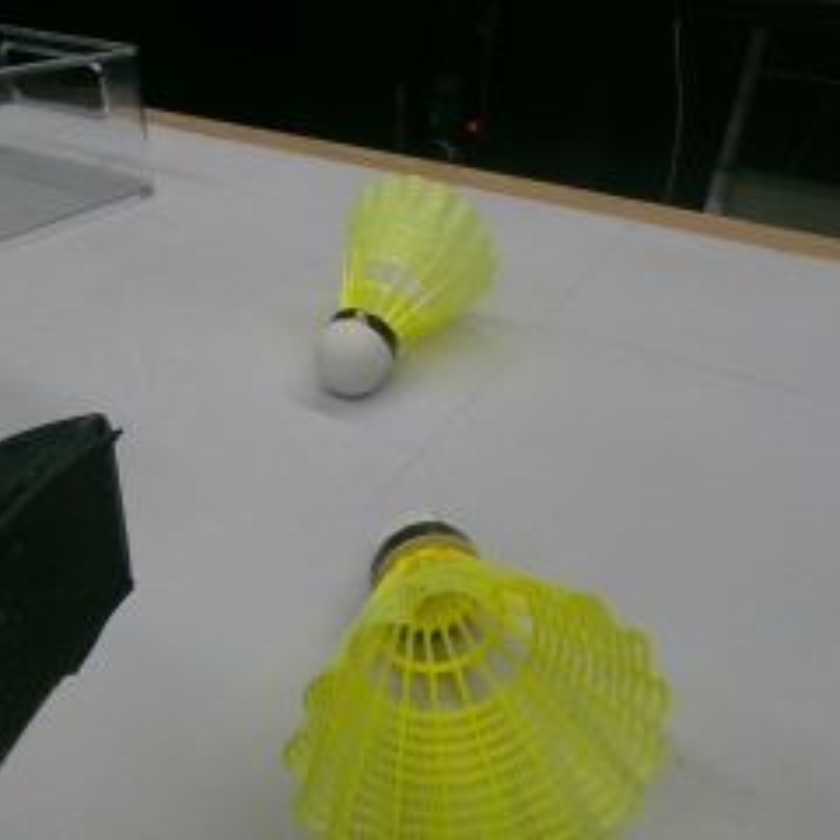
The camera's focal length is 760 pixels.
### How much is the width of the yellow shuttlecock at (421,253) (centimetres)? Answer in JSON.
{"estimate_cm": 4.7}

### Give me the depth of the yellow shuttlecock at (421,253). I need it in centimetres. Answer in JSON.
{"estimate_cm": 27.8}

